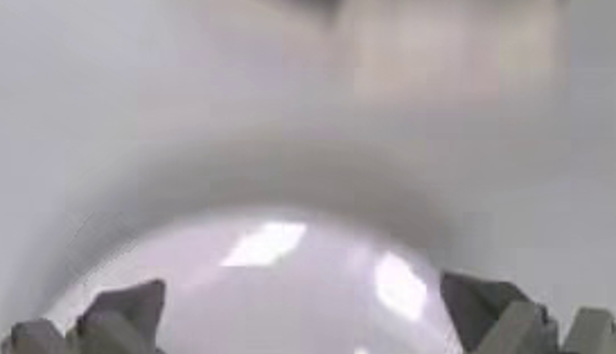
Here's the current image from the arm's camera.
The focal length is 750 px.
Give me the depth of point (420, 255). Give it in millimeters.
Around 477mm.
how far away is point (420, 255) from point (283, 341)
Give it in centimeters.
Around 10.2cm.
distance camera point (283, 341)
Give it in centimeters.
Around 45.8cm.
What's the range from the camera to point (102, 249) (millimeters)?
Around 453mm.
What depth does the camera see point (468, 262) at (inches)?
Around 18.9in.
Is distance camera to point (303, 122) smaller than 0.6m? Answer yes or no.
Yes.
